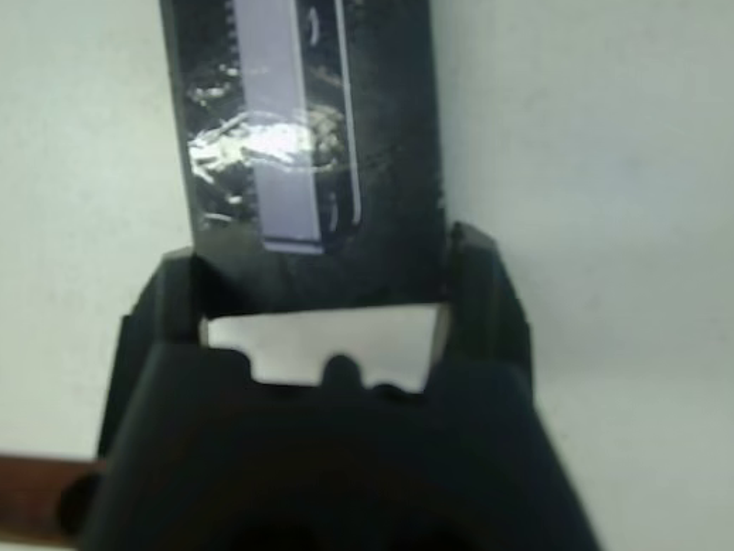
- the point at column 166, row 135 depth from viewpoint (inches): 5
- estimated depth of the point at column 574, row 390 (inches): 6
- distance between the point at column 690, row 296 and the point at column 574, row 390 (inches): 2
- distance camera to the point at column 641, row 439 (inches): 6
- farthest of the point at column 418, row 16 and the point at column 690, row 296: point at column 690, row 296
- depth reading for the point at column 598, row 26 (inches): 5
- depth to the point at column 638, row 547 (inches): 6
